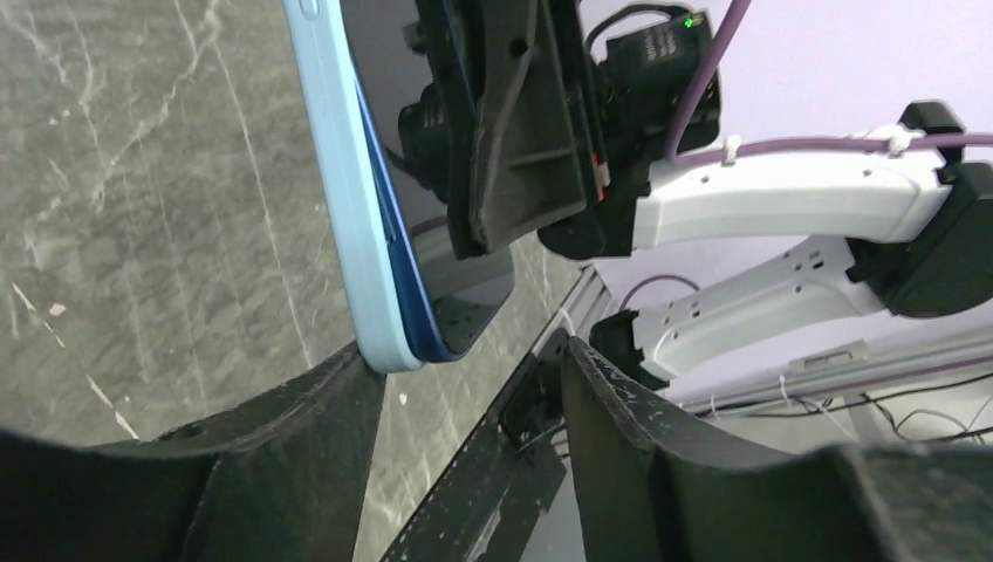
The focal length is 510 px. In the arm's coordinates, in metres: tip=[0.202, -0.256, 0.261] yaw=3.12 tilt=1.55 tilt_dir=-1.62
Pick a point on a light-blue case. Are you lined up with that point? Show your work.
Light-blue case: pixel (326, 67)
Where the gripper would land, going straight down: (161, 488)
Gap right in the image ≈ -0.074 m (as if seen from straight overhead; perspective puts the point's pixel right of the landing spot)
Gap up in the image ≈ 0.025 m
Image right, in the arm's axes = (cos(yaw), sin(yaw)) = (cos(3.12), sin(3.12)) = (-1.000, 0.022)
Image up, in the arm's axes = (-sin(yaw), cos(yaw)) = (-0.022, -1.000)
Move = gap right × image right + gap up × image up = -0.074 × (-1.000, 0.022) + 0.025 × (-0.022, -1.000) = (0.073, -0.027) m
Target = tip + move = (0.202, -0.256) + (0.073, -0.027) = (0.275, -0.283) m
Distance to move = √(0.073² + (-0.027)²) = 0.078 m
Lined up (within 0.02 m)? 0.078 ≥ 0.02, so no
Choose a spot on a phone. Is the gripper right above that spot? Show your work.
Phone: pixel (453, 292)
Where the gripper would land, going straight down: (161, 488)
Gap right in the image ≈ -0.018 m (as if seen from straight overhead; perspective puts the point's pixel right of the landing spot)
Gap up in the image ≈ 0.004 m
Image right, in the arm's axes = (cos(yaw), sin(yaw)) = (cos(3.12), sin(3.12)) = (-1.000, 0.022)
Image up, in the arm's axes = (-sin(yaw), cos(yaw)) = (-0.022, -1.000)
Move = gap right × image right + gap up × image up = -0.018 × (-1.000, 0.022) + 0.004 × (-0.022, -1.000) = (0.018, -0.004) m
Target = tip + move = (0.202, -0.256) + (0.018, -0.004) = (0.220, -0.260) m
Distance to move = √(0.018² + (-0.004)²) = 0.018 m
Lined up (within 0.02 m)? 0.018 < 0.02, so yes
